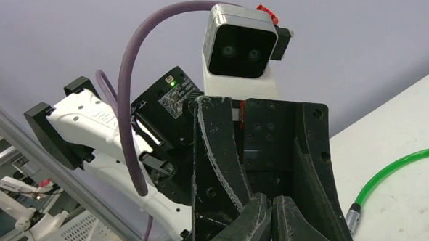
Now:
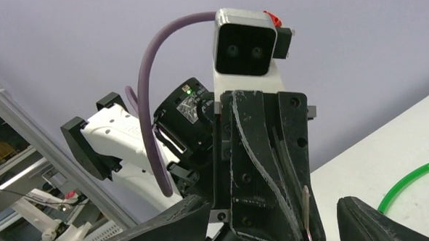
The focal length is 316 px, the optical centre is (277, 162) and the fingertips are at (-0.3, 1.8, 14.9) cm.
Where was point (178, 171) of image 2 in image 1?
[151, 161]
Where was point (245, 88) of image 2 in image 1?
[224, 93]
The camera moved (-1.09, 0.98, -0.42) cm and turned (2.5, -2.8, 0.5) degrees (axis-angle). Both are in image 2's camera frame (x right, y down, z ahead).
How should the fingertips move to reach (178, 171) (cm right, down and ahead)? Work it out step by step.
Match in image 1: (151, 161)
Lens distortion: too large to triangulate
Estimated depth ≈ 35.5 cm
Right of the camera = (x − centre x) × depth ÷ focal length = (178 − 277) × 35.5 ÷ 316 = -11.1 cm
Down from the camera = (y − centre y) × depth ÷ focal length = (171 − 162) × 35.5 ÷ 316 = 1.0 cm
From the fingertips = (right, down, depth) − fingertips = (-11.1, 1.0, 35.5) − (-0.3, 1.8, 14.9) = (-10.8, -0.8, 20.6) cm
Would closing now pinch that exact spot? no
